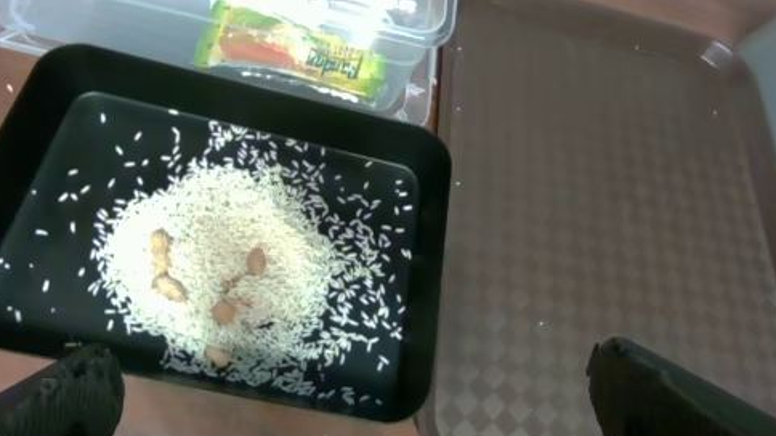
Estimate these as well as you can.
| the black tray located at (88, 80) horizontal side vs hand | left |
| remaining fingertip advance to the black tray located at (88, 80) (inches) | 11.0 |
